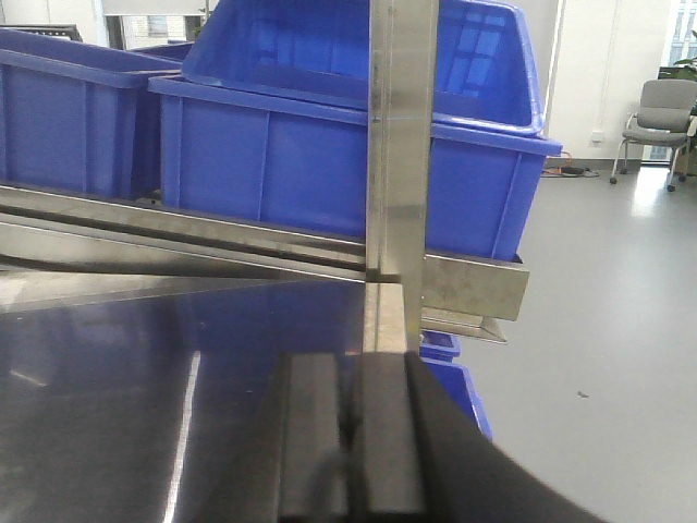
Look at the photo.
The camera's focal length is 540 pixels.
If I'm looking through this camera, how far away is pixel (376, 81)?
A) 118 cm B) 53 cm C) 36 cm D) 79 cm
B
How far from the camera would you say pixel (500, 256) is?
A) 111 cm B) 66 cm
B
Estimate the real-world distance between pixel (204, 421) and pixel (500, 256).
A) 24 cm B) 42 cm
B
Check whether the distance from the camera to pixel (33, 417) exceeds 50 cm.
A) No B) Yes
A
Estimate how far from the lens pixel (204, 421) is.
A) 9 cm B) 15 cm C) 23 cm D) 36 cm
D
